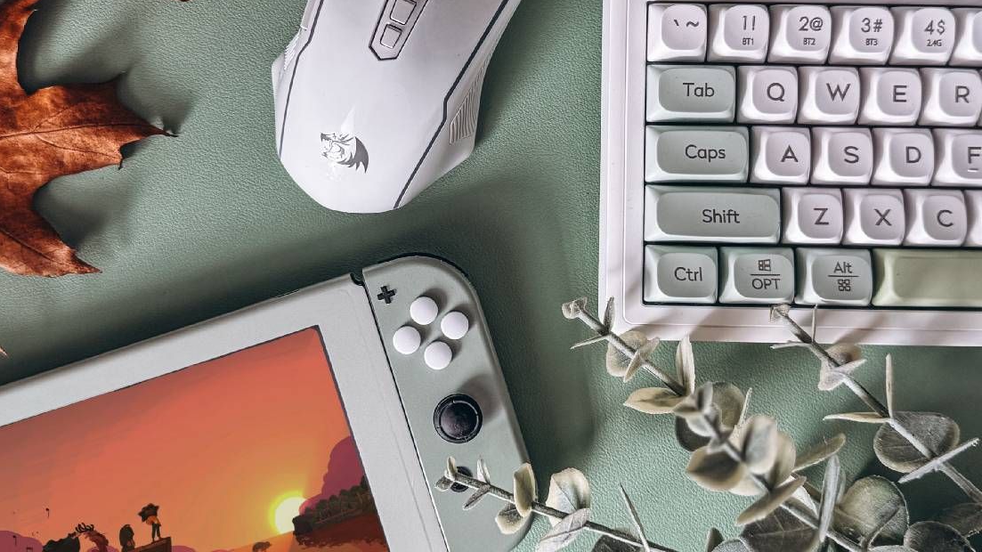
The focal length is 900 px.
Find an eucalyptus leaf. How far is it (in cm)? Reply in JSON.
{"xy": [923, 431], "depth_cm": 27.1}
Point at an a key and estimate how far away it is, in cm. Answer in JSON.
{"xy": [712, 215], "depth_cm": 27.4}
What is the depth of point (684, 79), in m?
0.272
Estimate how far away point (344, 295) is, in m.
0.314
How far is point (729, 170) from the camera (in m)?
0.272
